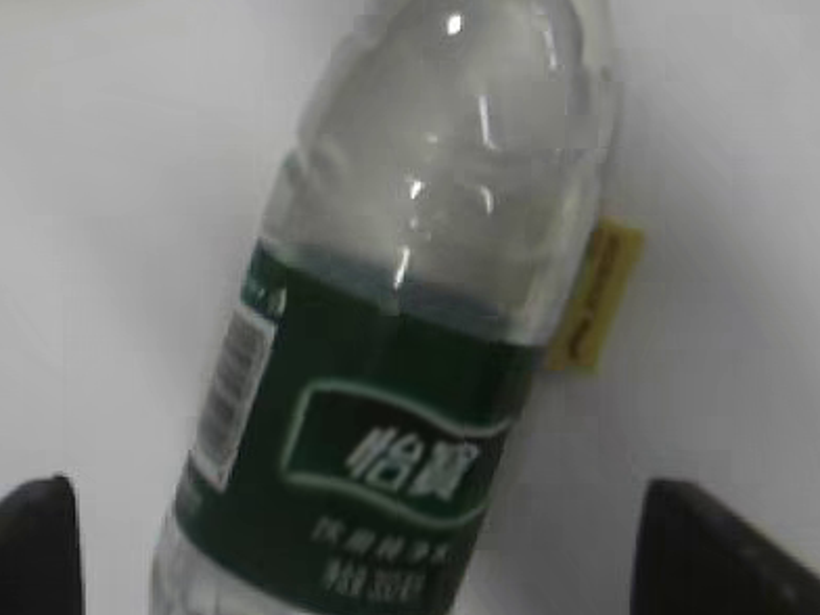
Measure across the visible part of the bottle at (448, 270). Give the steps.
Actual span ~ 5.7 cm
Endpoints: (269, 206), (558, 310)
Apparent span = sqrt((558 - 269)**2 + (310 - 206)**2) = 307 px
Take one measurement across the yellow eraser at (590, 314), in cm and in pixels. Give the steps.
Actual span ~ 3.2 cm
Endpoints: (571, 368), (623, 227)
Apparent span = sqrt((623 - 571)**2 + (368 - 227)**2) = 150 px
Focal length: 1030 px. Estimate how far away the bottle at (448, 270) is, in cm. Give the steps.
Depth = focal length * actual span / apparent span = 1030 * 5.7 / 307 = 19.1 cm
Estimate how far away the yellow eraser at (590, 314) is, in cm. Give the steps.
Depth = focal length * actual span / apparent span = 1030 * 3.2 / 150 = 22.0 cm
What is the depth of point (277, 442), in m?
0.18
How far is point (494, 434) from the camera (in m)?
0.18
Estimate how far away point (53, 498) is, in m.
0.11
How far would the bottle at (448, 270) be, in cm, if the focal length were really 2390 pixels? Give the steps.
Depth = focal length * actual span / apparent span = 2390 * 5.7 / 307 = 44.4 cm
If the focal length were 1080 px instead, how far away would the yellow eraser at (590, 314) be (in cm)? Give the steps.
Depth = focal length * actual span / apparent span = 1080 * 3.2 / 150 = 23.0 cm
